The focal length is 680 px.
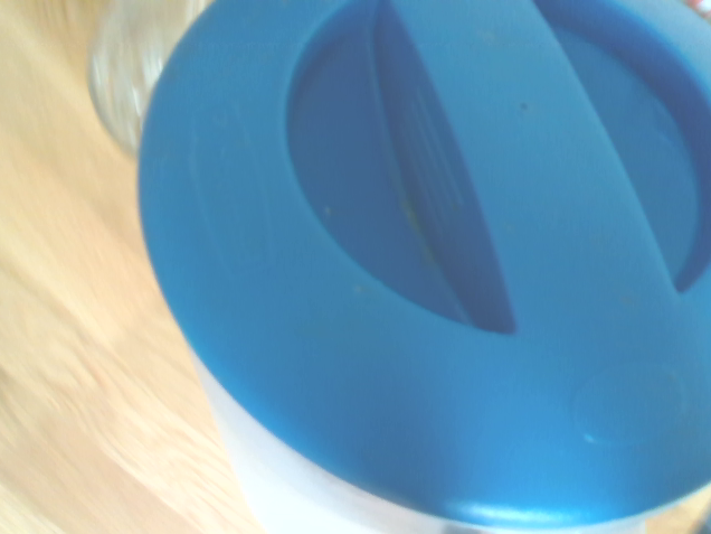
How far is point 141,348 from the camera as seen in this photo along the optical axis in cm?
43.9

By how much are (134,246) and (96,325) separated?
5.4 centimetres

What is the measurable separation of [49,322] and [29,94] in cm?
13.9

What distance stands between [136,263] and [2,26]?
15.9 cm

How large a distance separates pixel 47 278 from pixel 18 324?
0.107 ft

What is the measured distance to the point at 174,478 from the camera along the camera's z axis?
45.5 centimetres

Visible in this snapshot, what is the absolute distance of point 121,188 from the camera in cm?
42.8

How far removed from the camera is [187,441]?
455mm

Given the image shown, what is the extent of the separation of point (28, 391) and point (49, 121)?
0.544 feet

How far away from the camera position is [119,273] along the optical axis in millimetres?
430

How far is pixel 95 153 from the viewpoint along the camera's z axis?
0.422 metres

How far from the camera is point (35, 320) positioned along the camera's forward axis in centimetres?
42.0

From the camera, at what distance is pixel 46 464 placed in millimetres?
428

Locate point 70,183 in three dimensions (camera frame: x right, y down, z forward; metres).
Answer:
(-0.175, -0.052, 0.420)

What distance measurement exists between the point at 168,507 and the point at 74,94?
0.271 metres

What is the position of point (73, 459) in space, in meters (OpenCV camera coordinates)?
(-0.178, 0.121, 0.432)

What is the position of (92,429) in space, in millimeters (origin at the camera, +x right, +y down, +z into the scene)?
(-166, 103, 433)

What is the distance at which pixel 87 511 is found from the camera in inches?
17.17
